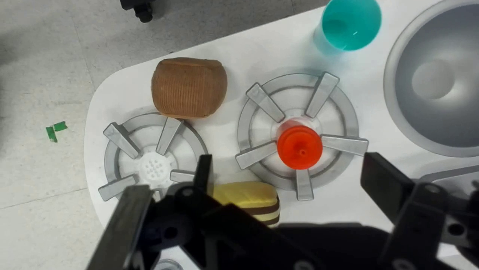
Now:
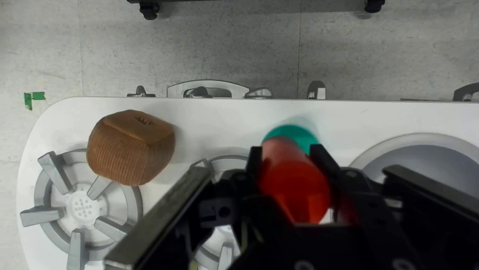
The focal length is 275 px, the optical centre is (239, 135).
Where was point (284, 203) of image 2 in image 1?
on the gripper
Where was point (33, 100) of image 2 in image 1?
[56, 132]
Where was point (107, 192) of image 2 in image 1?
[173, 148]
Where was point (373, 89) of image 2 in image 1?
hidden
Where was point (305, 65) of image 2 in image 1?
hidden
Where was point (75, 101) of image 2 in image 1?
[121, 72]
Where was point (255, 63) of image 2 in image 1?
hidden
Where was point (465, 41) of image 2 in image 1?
out of view
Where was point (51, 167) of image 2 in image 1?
[117, 136]
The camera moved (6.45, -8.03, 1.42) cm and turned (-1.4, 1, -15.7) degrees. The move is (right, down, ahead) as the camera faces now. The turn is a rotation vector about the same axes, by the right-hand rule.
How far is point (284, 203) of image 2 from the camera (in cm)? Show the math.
Match in image 1: it moves with the camera, so can't triangulate
Depth by eye ~ 10.0 cm
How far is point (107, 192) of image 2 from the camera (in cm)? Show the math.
Match in image 1: (173, 148)
Lens distortion: small
With the camera's turn undone = (173, 148) rotated by (1.4, -1, 15.7) degrees = (168, 122)
Parallax in y = 122 - 192 = -70 px
Pixels from centre = 122 - 135 = -13 px
Depth = (focal length * move down - pixels from centre * move ahead) / parallax = (275 * (-8.03) - (-13) * 1.42) / (-70) = (-2208.25 - (-18.46)) / (-70) = -2189.79 / (-70) = 31.3 cm
